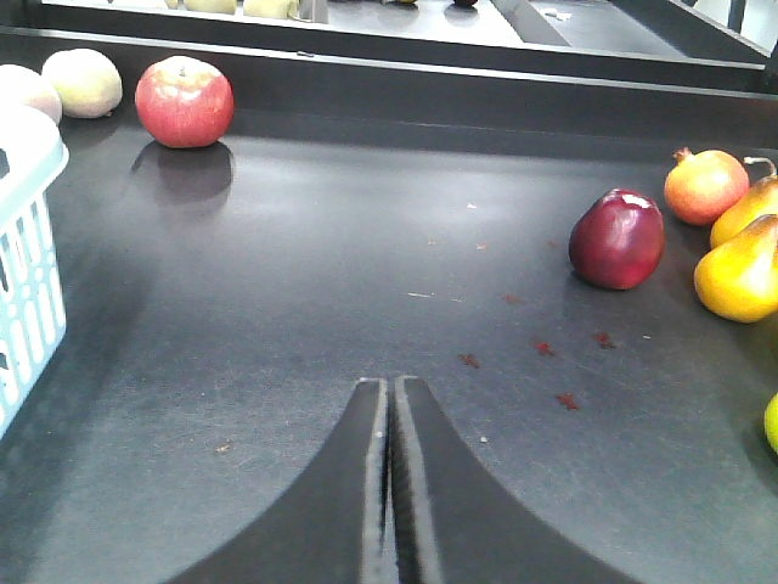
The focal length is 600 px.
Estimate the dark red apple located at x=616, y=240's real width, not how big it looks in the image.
7.7 cm

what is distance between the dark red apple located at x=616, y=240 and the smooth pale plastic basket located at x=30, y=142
43.1 cm

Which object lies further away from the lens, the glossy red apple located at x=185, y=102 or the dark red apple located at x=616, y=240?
The glossy red apple

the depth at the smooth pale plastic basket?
33.7 cm

